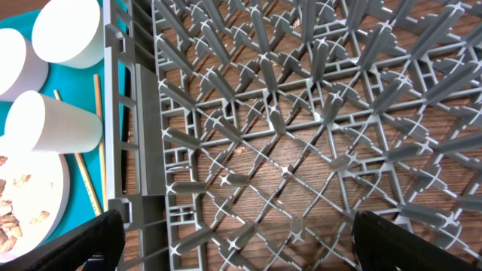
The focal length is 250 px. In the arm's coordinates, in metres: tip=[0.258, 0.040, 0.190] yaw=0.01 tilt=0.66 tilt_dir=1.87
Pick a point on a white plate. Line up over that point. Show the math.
White plate: at (42, 195)
Where the gripper would land: (275, 197)
Gap right in the picture ~ -0.335 m
Gap up in the picture ~ -0.005 m
Picture right, in the arm's axes = (cos(yaw), sin(yaw)) = (cos(0.01), sin(0.01)) = (1.000, 0.010)
Picture up, in the arm's axes = (-sin(yaw), cos(yaw)) = (-0.010, 1.000)
Move = gap right * picture right + gap up * picture up = -0.335 * (1.000, 0.010) + (-0.005) * (-0.010, 1.000) = (-0.335, -0.008) m
Goal = tip + move = (0.258, 0.040) + (-0.335, -0.008) = (-0.077, 0.032) m
Distance to move = sqrt((-0.335)**2 + (-0.008)**2) = 0.335 m
Lined up before moving (within 0.02 m)? 0.335 >= 0.02, so no
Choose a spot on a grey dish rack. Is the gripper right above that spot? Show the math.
Grey dish rack: at (153, 108)
Where the gripper would land: (275, 197)
Gap right in the picture ~ -0.149 m
Gap up in the picture ~ 0.107 m
Picture right, in the arm's axes = (cos(yaw), sin(yaw)) = (cos(0.01), sin(0.01)) = (1.000, 0.010)
Picture up, in the arm's axes = (-sin(yaw), cos(yaw)) = (-0.010, 1.000)
Move = gap right * picture right + gap up * picture up = -0.149 * (1.000, 0.010) + 0.107 * (-0.010, 1.000) = (-0.150, 0.106) m
Goal = tip + move = (0.258, 0.040) + (-0.150, 0.106) = (0.108, 0.146) m
Distance to move = sqrt((-0.150)**2 + 0.106**2) = 0.184 m
Lined up (within 0.02 m)? 0.184 >= 0.02, so no
